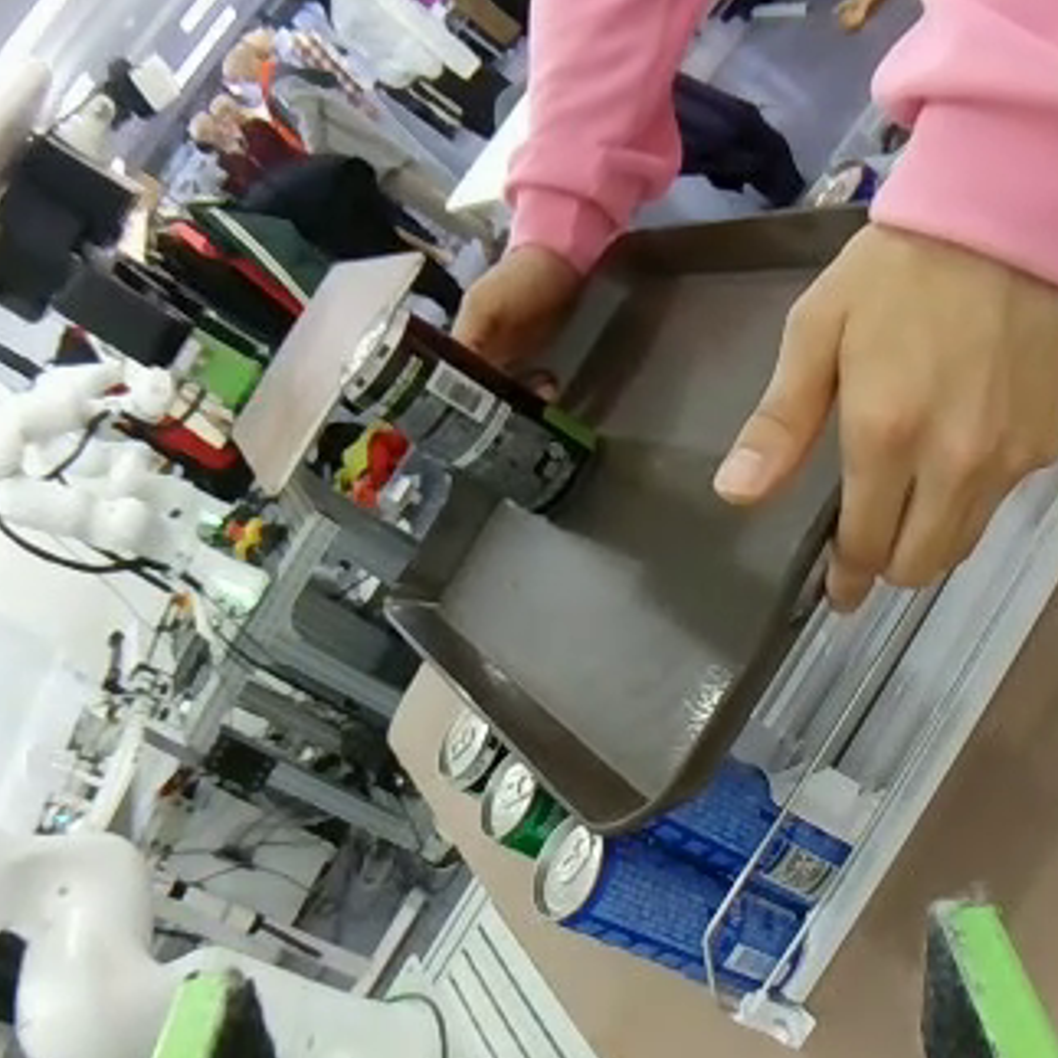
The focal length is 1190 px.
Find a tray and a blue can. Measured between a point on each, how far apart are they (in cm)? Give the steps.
Tray: pixel (620, 630), depth ≈ 56.3 cm
Blue can: pixel (800, 872), depth ≈ 56.4 cm
Difference across the image ≈ 14.5 cm
Depth difference = 56.4 - 56.3 = 0.1 cm
Total distance = √(difference across the image² + depth difference²) = √(14.5² + 0.1²) = 14.5 cm
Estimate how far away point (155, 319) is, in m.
0.51
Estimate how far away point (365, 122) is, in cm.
462.4
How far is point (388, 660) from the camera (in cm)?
302.7
